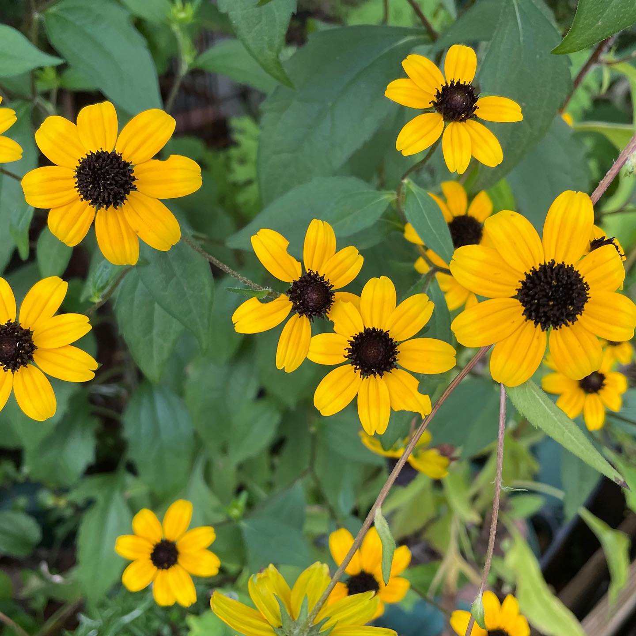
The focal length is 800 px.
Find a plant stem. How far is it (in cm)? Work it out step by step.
Location: (391, 482)
Endpoints: (307, 624), (488, 345)
Apparent size = sqrt((488 - 307)^2 + (624 - 345)^2) = 333 px
Actual size ≈ 6.8 cm
Distance = focal length * actual size / apparent size = 800 * 6.8 / 333 = 16.3 cm
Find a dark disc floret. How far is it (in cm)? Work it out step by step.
Location: (553, 295)
Endpoints: (523, 305), (587, 283)
Apparent size = sqrt((587 - 523)^2 + (305 - 283)^2) = 68 px
Actual size ≈ 1.4 cm
Distance = focal length * actual size / apparent size = 800 * 1.4 / 68 = 16.5 cm
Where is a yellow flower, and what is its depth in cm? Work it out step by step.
Location: (110, 180)
Endpoints: (36, 142), (177, 221)
Apparent size = sqrt((177 - 36)^2 + (221 - 142)^2) = 162 px
Actual size ≈ 3.6 cm
Distance = focal length * actual size / apparent size = 800 * 3.6 / 162 = 17.8 cm
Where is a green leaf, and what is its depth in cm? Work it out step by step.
Location: (329, 104)
Endpoints: (261, 195), (393, 27)
Apparent size = sqrt((393 - 261)^2 + (195 - 27)^2) = 214 px
Actual size ≈ 5.8 cm
Distance = focal length * actual size / apparent size = 800 * 5.8 / 214 = 21.7 cm
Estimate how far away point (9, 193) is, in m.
0.235
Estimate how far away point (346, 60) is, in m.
0.222
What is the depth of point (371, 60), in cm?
22.1
